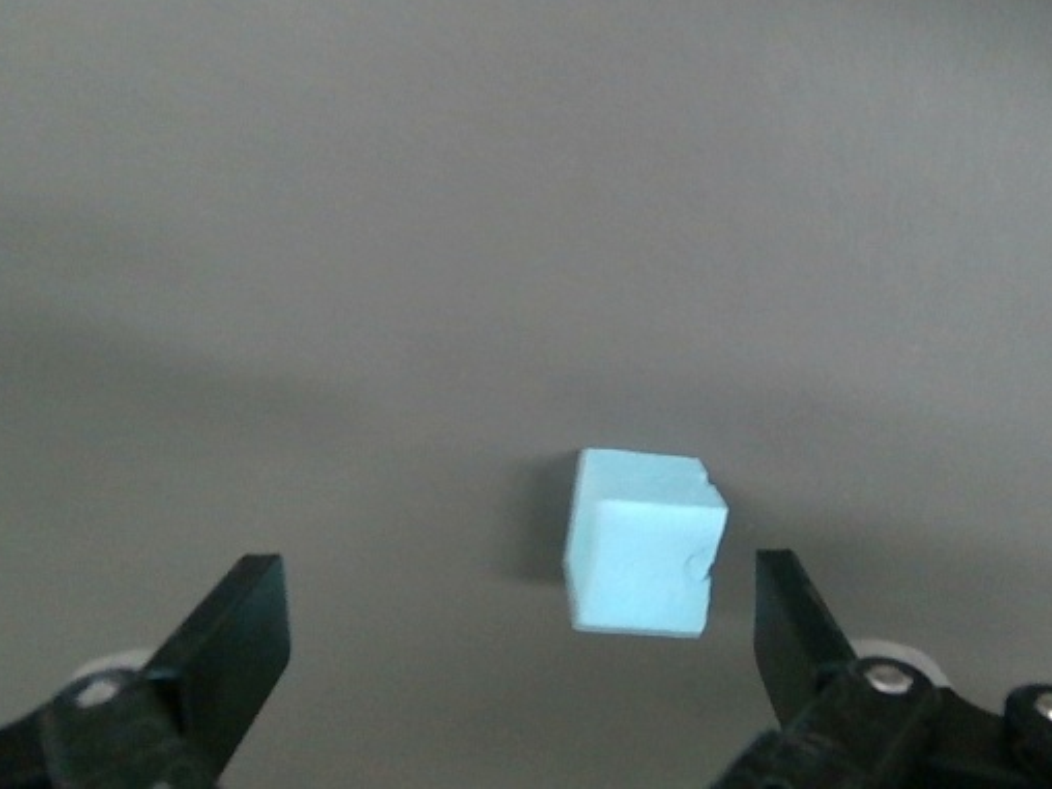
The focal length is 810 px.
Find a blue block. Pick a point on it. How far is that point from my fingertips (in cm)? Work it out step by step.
Where the fingertips would meet: at (523, 604), depth ≈ 16.4 cm
Blue block: at (645, 543), depth ≈ 34.2 cm
Forward = object depth - fingertip depth = 34.2 - 16.4 = 17.8 cm
Right of the fingertips ≈ 4.1 cm
Down from the fingertips ≈ 4.1 cm
Straight-line distance = sqrt(forward^2 + right^2 + down^2) = sqrt(17.8^2 + 4.1^2 + 4.1^2) = 18.7 cm
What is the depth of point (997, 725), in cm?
10.2
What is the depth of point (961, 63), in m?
0.373
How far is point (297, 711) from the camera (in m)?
0.417
